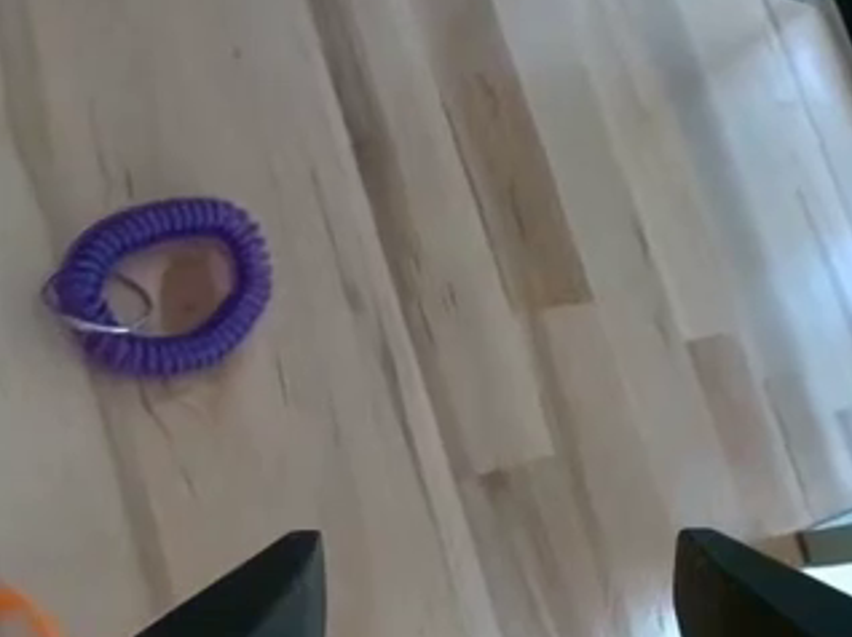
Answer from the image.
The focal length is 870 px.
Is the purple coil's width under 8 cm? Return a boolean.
true
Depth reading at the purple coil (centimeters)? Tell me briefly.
About 20.0 cm from the camera.
